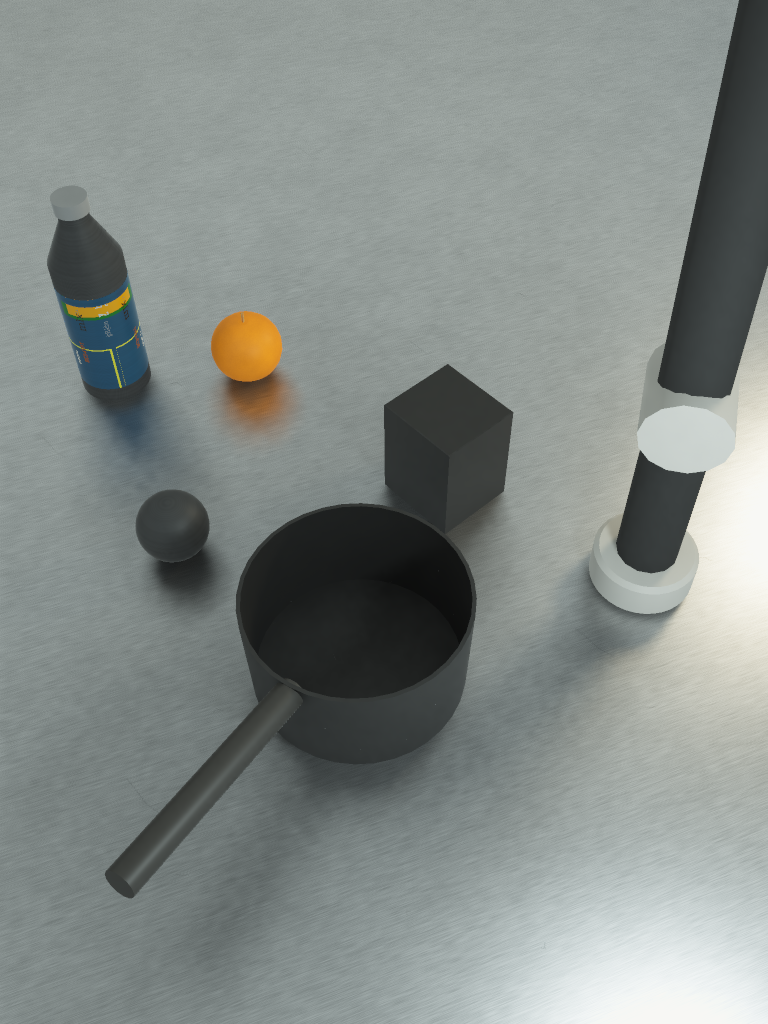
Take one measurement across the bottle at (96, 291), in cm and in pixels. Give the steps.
Real size ≈ 6.2 cm
Edge pixels: (59, 303), (129, 282)
Size in pixels = √((129 - 59)² + (303 - 282)²) = 73 px
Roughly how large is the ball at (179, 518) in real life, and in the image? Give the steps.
Real size ≈ 5.8 cm
Edge pixels: (146, 551), (198, 500)
Size in pixels = √((198 - 146)² + (551 - 500)²) = 73 px
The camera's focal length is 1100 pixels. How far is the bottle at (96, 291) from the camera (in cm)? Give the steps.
Distance from the camera = focal length · real size / size in pixels = 1100 · 6.2 / 73 = 93.4 cm
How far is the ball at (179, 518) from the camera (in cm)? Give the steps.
Distance from the camera = focal length · real size / size in pixels = 1100 · 5.8 / 73 = 87.4 cm
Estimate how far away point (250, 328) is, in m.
1.01
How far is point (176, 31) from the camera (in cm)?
146.9
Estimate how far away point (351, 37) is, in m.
1.46
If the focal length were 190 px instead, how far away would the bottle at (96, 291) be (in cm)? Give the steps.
Distance from the camera = focal length · real size / size in pixels = 190 · 6.2 / 73 = 16.1 cm
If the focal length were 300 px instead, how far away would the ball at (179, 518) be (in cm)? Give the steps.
Distance from the camera = focal length · real size / size in pixels = 300 · 5.8 / 73 = 23.8 cm
